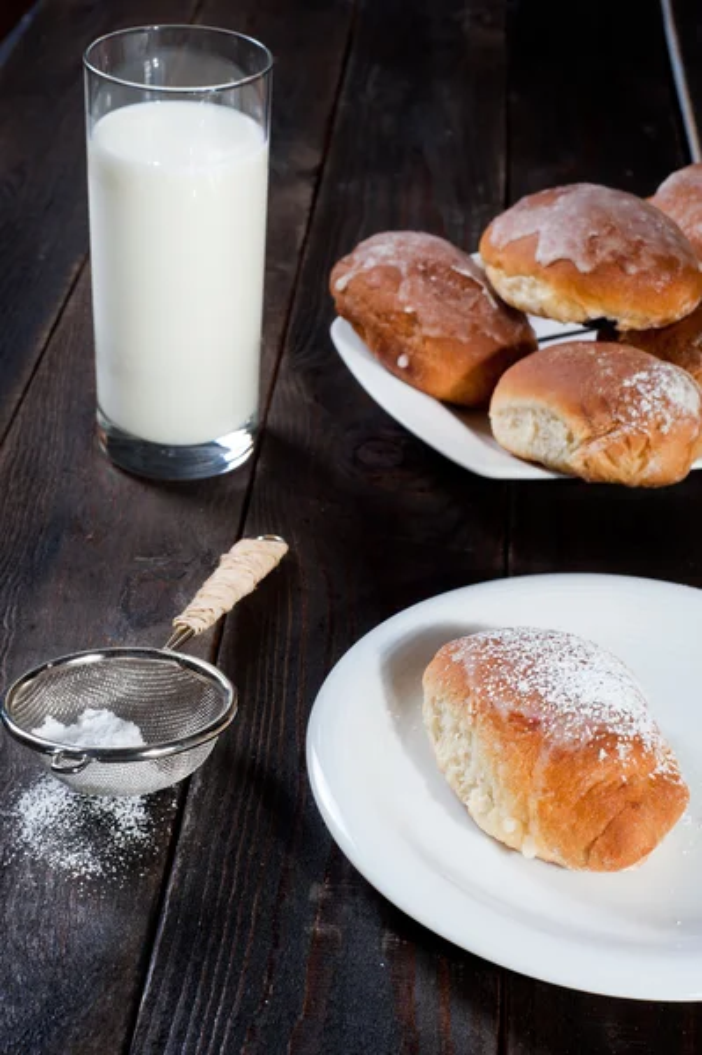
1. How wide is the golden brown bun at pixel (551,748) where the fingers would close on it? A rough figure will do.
0.08m
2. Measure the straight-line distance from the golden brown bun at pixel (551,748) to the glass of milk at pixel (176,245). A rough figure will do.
0.24m
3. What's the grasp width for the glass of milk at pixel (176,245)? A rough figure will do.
0.06m
